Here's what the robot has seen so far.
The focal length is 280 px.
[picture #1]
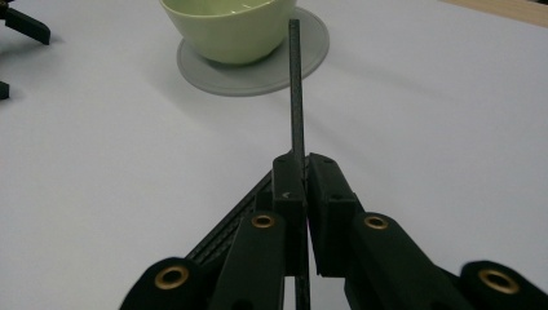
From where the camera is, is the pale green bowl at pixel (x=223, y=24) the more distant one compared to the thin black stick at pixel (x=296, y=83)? yes
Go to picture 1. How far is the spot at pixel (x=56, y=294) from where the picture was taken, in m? It's about 0.171 m away.
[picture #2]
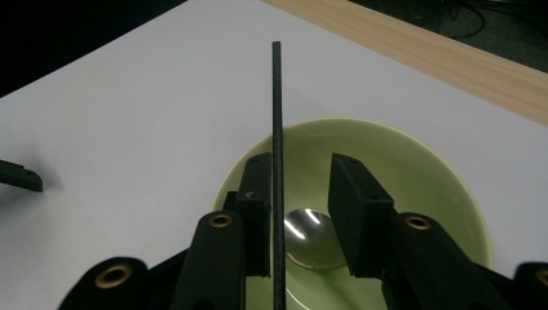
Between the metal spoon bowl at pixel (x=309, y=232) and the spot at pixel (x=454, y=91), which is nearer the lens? The metal spoon bowl at pixel (x=309, y=232), by the look of it.
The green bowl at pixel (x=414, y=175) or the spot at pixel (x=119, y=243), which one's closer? It looks like the green bowl at pixel (x=414, y=175) is nearer.
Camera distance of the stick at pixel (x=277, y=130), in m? Estimated at 0.149 m.
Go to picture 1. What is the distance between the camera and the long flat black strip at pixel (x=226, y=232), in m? 0.178 m or so.
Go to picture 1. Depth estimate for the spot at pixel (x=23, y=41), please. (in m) Around 0.353 m.
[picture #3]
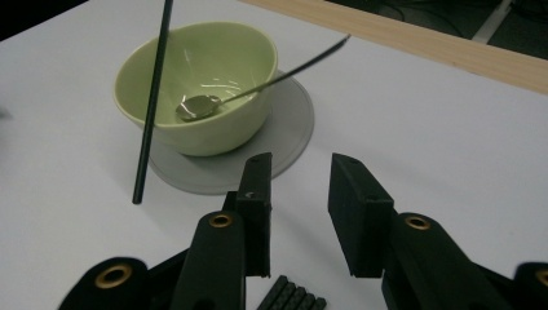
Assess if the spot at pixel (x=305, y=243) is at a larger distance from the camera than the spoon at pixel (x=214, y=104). no
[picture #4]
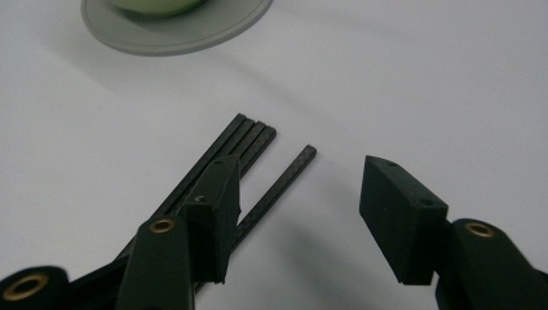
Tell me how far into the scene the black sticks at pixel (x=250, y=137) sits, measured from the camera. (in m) Around 0.158 m.
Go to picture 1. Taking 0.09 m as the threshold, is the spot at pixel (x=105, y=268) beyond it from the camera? yes
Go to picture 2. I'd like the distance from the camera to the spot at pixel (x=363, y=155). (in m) It's roughly 0.168 m from the lens.
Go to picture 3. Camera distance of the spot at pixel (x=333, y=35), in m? Somewhere near 0.337 m.
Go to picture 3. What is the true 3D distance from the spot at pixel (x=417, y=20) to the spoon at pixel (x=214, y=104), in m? 1.731 m
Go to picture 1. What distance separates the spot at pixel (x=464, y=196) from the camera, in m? About 0.181 m.
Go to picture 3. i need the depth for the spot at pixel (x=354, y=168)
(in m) It's roughly 0.089 m from the lens.
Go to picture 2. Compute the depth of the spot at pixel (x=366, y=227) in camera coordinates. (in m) 0.072 m.
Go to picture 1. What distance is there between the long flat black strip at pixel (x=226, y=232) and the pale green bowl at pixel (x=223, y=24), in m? approx 0.152 m
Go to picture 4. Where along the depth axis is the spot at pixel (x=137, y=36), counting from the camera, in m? Close to 0.205 m.
